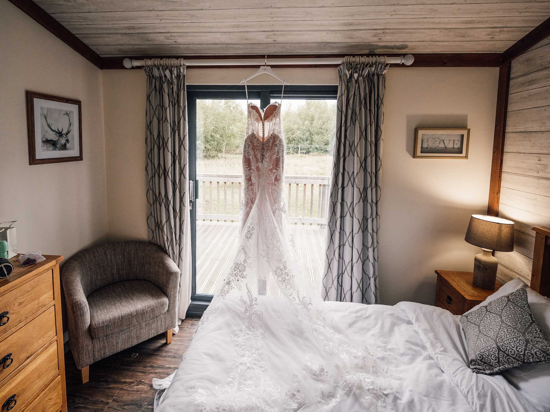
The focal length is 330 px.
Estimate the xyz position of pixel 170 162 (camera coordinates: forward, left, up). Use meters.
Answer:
(3.04, 0.97, 0.40)

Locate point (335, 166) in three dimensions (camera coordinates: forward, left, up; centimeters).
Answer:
(293, -53, 35)

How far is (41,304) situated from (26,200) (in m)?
0.84

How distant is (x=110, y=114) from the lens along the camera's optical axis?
125 inches

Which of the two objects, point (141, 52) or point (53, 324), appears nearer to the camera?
point (53, 324)

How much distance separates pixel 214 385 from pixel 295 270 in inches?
32.3

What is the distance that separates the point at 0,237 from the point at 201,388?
1.50m

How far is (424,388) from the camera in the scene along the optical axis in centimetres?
158

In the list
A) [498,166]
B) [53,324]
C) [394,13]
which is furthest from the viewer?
[498,166]

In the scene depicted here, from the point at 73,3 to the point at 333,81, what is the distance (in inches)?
81.3

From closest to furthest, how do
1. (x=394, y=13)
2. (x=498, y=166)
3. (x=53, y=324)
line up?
(x=53, y=324), (x=394, y=13), (x=498, y=166)

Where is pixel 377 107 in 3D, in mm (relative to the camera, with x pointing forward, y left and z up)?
(2876, -876, 839)

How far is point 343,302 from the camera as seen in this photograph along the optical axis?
7.86 feet

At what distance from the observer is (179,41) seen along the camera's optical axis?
276 centimetres

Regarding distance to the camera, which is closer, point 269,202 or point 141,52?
point 269,202

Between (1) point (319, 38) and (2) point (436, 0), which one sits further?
(1) point (319, 38)

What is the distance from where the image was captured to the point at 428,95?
294 cm

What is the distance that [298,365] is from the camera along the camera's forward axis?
67.1 inches

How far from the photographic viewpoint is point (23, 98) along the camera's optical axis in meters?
2.21

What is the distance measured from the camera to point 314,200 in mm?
3826

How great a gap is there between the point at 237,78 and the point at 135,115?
1040 millimetres

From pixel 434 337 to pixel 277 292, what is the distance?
100 cm

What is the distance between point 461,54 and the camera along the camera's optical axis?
9.33 feet
